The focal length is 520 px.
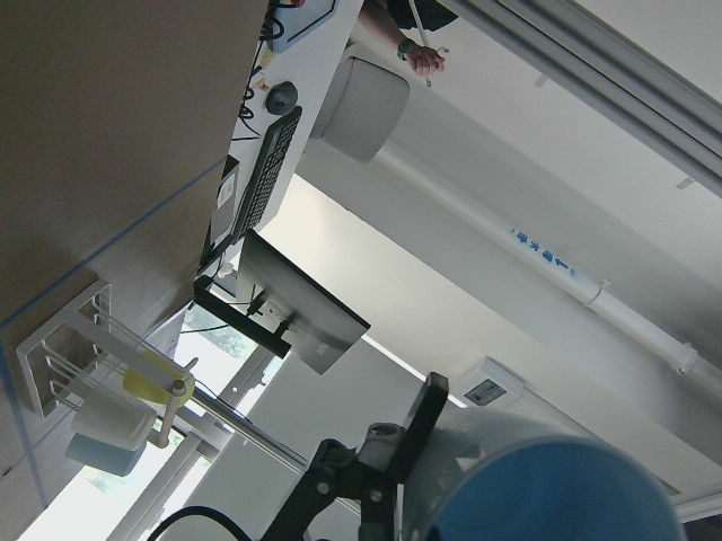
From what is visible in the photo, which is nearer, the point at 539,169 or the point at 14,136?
the point at 14,136

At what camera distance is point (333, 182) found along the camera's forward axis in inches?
97.84

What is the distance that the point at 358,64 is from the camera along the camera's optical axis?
2006 mm

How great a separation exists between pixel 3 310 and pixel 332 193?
78.47 inches

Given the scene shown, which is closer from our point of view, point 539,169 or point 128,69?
point 128,69

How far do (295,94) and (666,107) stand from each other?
81.6 centimetres

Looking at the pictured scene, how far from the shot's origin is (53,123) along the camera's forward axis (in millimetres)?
422

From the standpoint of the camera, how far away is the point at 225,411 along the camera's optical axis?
1.335 meters

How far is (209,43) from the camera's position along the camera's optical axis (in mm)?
556

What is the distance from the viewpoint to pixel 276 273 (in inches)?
43.26

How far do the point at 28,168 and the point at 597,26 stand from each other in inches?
19.85

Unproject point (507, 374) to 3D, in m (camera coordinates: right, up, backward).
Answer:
(0.735, -0.512, -2.651)

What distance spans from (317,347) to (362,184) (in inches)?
54.54

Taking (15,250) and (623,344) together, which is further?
(623,344)

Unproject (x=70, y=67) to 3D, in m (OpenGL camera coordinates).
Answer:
(-0.223, 0.158, -0.400)

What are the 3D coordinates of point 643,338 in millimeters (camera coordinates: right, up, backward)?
(1375, -318, -2555)

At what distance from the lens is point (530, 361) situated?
2.546 meters

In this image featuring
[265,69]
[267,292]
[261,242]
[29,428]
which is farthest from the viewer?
[267,292]

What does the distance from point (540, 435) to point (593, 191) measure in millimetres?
2671

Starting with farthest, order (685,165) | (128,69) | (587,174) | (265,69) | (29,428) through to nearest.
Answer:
(587,174), (265,69), (29,428), (685,165), (128,69)

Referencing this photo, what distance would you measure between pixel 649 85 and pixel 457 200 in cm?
208.5

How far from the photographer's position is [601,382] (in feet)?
8.042

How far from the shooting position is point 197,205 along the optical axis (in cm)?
81.7
